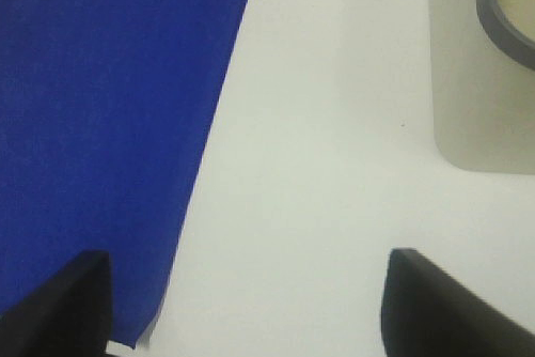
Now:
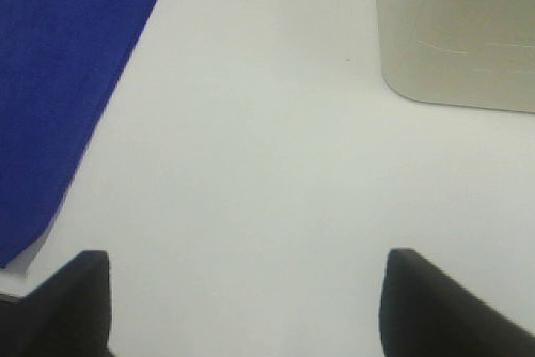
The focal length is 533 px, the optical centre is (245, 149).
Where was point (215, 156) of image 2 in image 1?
[287, 236]
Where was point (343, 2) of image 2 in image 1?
[399, 61]
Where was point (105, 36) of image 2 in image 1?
[185, 119]
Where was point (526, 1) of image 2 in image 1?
out of view
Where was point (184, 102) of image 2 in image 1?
[257, 182]
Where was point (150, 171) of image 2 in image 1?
[234, 252]
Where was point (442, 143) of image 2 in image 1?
[491, 215]
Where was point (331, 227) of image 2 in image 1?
hidden
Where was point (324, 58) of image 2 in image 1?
[381, 127]
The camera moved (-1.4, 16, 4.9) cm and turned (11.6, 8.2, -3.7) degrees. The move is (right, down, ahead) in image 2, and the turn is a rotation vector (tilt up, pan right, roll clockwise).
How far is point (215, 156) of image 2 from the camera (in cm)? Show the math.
In image 1: (287, 236)
Lens distortion: small
Corrected for the turn = (287, 236) rotated by (-11.6, -8.2, 3.7) degrees = (201, 352)
Parallax in y = 352 - 156 = 196 px
Pixels from centre = 352 - 149 = 203 px
Depth = (focal length × move down - pixels from centre × move ahead) / parallax = (533 × 16 - 203 × 4.9) / 196 = (8528 - 994.7) / 196 = 7533.3 / 196 = 38.4 cm
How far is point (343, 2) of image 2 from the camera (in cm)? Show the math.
In image 1: (399, 61)
Lens distortion: small
Corrected for the turn = (399, 61) rotated by (-11.6, -8.2, 3.7) degrees = (319, 178)
Parallax in y = 178 - 2 = 176 px
Pixels from centre = 178 - 149 = 29 px
Depth = (focal length × move down - pixels from centre × move ahead) / parallax = (533 × 16 - 29 × 4.9) / 176 = (8528 - 142.1) / 176 = 8385.9 / 176 = 47.6 cm
